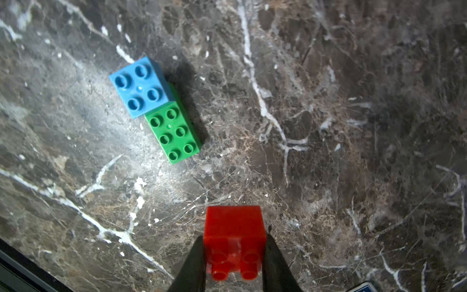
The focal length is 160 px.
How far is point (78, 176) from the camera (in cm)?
17.7
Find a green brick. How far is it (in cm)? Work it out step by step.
Position in the image: (169, 122)
Endpoints: (153, 133), (187, 117)
Size in the image = √((187 − 153)² + (133 − 117)²) = 38 px
Actual size ≈ 3.4 cm
Depth = focal length × actual size ÷ size in the image = 160 × 3.4 ÷ 38 = 14.3 cm
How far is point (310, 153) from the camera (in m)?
0.188
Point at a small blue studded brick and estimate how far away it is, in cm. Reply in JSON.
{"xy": [140, 83], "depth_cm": 12.2}
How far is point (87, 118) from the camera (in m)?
0.162
